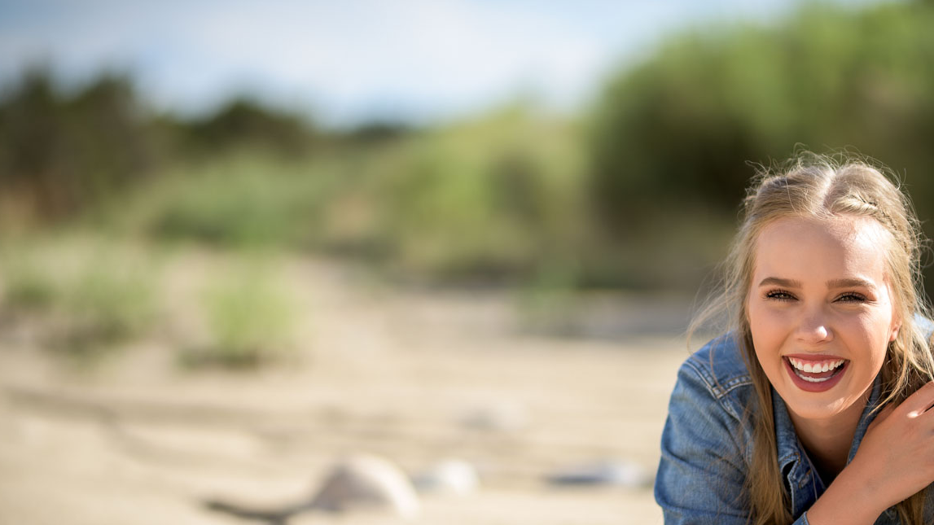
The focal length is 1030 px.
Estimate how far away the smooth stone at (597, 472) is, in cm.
381.1
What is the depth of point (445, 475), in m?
3.752
